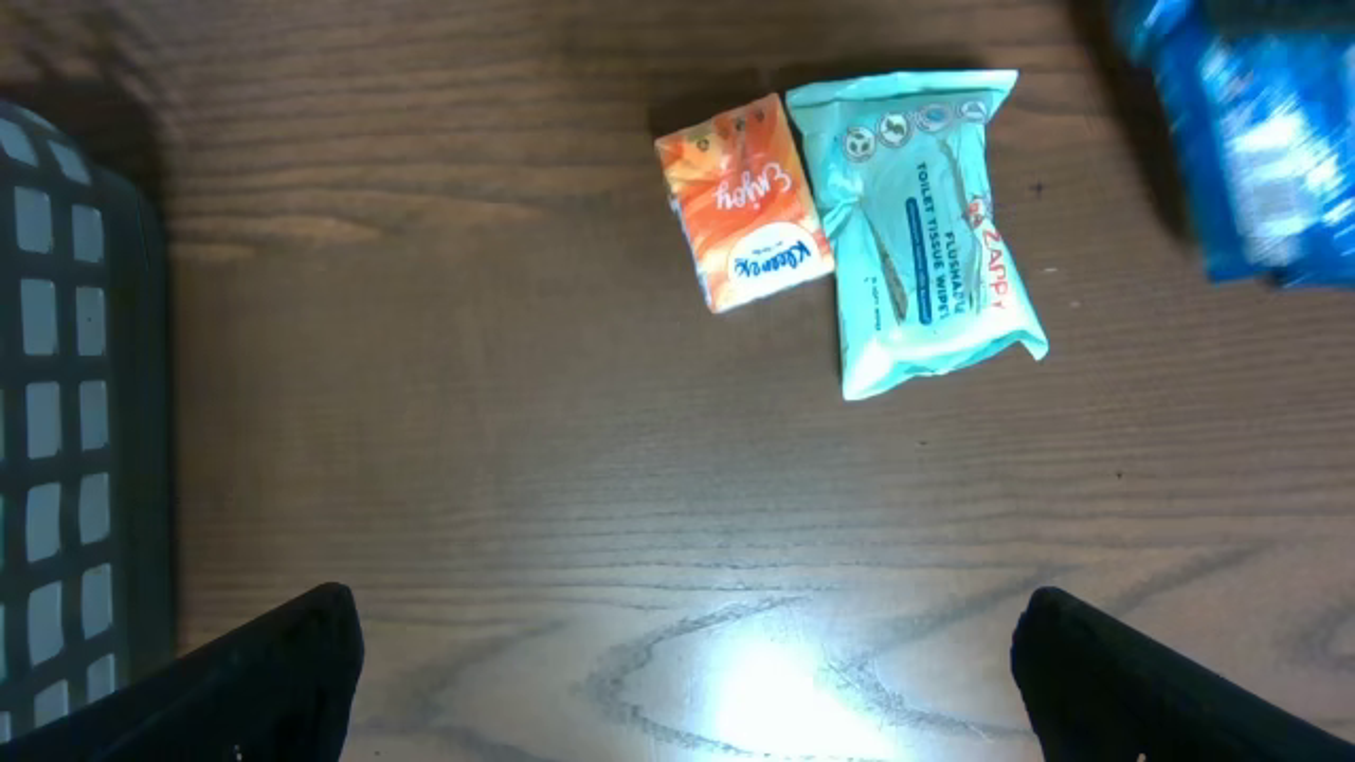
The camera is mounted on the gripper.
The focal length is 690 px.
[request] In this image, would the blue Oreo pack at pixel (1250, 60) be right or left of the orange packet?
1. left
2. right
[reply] 2
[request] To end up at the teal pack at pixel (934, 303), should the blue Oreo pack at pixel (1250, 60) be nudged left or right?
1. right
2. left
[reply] 2
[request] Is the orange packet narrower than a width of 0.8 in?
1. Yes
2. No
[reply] 2
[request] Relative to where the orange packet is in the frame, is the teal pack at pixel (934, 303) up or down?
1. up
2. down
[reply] 2
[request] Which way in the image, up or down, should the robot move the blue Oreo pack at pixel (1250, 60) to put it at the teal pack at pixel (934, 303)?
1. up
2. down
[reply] 2
